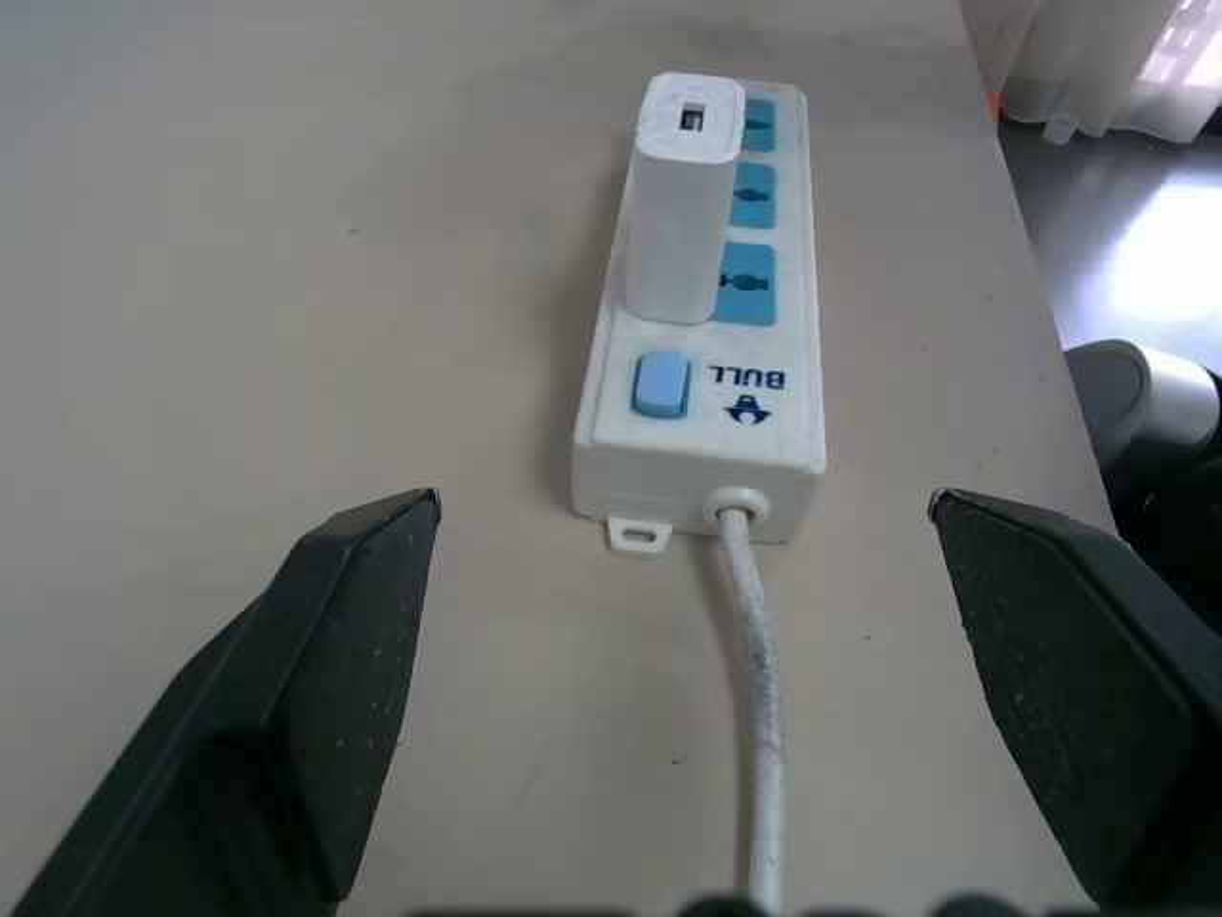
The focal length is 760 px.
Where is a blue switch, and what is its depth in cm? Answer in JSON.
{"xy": [663, 373], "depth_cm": 17.3}
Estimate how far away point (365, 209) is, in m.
0.252
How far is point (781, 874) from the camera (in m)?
0.144
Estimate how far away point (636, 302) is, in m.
0.185
